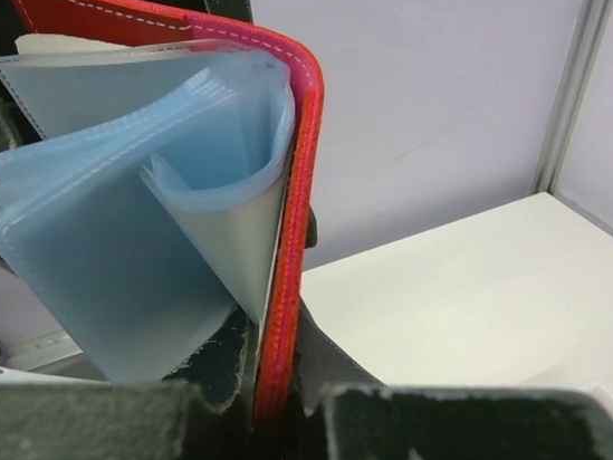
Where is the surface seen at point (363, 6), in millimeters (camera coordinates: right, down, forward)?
(73, -290, 636)

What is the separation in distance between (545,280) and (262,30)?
0.767 meters

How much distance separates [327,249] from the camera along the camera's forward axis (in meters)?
0.863

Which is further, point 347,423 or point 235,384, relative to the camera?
point 235,384

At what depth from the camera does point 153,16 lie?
10.7 centimetres

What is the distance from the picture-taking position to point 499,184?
3.064 feet

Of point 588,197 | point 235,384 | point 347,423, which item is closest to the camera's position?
point 347,423

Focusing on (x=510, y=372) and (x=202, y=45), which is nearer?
(x=202, y=45)

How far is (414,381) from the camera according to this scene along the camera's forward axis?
0.637m

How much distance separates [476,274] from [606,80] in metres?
0.366

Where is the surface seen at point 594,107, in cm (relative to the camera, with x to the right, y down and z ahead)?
(47.1, -20.0, 82.2)

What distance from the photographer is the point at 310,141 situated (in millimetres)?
84

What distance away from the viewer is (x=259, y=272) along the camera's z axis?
95mm

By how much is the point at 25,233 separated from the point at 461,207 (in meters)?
0.914

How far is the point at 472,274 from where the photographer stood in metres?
0.780

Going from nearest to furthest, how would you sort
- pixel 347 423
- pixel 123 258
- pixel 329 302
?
pixel 347 423 → pixel 123 258 → pixel 329 302

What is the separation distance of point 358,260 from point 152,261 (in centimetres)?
73.1

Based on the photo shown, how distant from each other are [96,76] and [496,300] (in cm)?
72.4

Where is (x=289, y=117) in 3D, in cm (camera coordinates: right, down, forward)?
(-0.3, -2.1, 9.2)

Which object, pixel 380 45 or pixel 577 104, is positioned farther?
pixel 577 104

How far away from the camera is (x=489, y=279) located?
2.523 feet

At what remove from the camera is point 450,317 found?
0.716 m

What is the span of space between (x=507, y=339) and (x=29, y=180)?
69.4 centimetres
